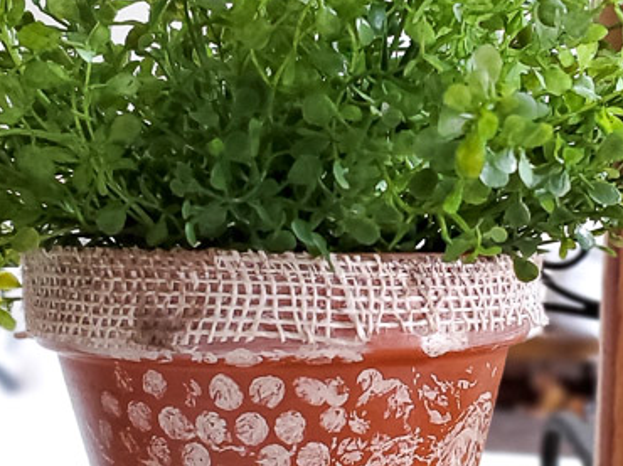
In the real world, how long is the pot rim? In mm, please. Roughly is fine. Tell me briefly. Answer: Looks like 139 millimeters.
distance from the terracotta pot at <282, 461> to the pot rim at <270, 301>? In mm, please. Roughly is fine. Tell me briefly. Answer: roughly 48 millimeters
